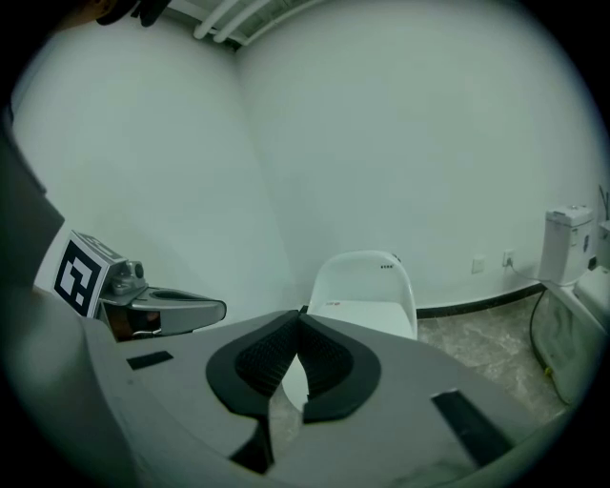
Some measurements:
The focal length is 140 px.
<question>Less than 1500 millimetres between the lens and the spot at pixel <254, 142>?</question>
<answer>yes</answer>
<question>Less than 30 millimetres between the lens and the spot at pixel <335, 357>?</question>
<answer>no</answer>
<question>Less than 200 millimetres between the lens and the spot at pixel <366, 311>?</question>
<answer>no</answer>
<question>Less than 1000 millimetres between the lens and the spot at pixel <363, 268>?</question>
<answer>yes</answer>
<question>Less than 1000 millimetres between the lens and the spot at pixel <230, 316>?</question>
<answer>yes</answer>
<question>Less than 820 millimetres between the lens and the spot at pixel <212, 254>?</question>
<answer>yes</answer>
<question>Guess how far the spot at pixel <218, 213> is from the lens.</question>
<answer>623 millimetres</answer>
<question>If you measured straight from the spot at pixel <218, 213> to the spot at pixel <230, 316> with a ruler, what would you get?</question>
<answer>501 millimetres</answer>
